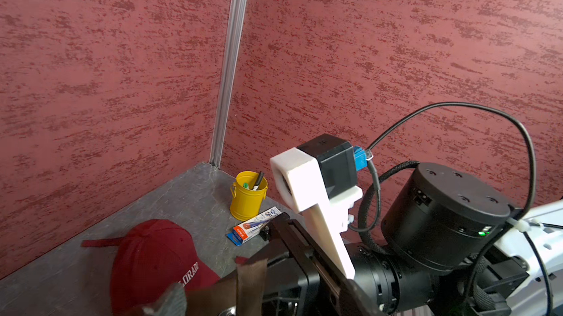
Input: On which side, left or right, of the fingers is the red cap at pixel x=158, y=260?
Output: left
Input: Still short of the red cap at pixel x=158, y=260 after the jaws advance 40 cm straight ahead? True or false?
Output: false
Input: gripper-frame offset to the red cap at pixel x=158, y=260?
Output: left 19.0 cm, then down 24.8 cm, then forward 23.2 cm
